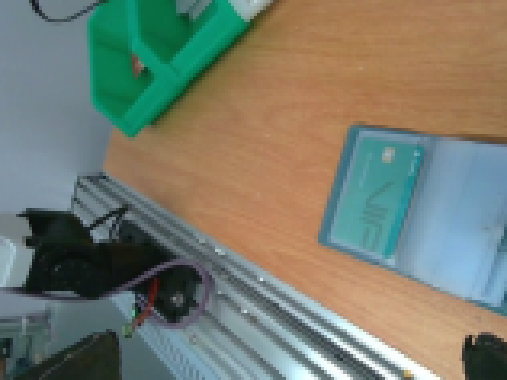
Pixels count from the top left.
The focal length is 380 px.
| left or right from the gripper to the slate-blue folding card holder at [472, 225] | Right. |
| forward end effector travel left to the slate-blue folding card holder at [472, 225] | 13.3 centimetres. |
